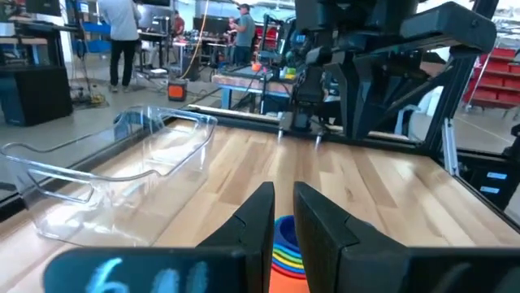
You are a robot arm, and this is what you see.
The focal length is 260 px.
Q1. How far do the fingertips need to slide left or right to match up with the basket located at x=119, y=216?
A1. 206 mm to the left.

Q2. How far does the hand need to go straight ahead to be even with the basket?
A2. Approximately 208 mm.

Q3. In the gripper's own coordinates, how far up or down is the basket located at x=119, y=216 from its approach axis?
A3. 154 mm down.

